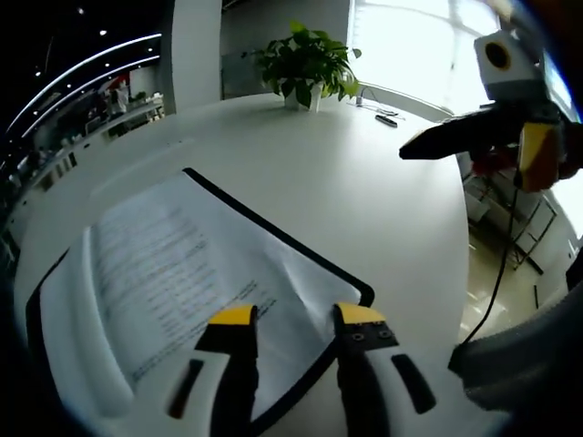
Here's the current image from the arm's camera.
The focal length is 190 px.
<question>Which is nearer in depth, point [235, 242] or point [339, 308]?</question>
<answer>Point [339, 308]</answer>
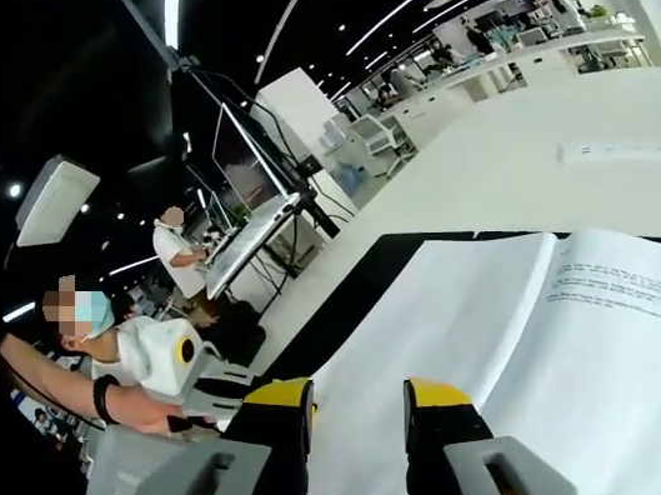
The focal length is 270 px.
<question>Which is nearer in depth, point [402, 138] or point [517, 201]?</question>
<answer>Point [517, 201]</answer>
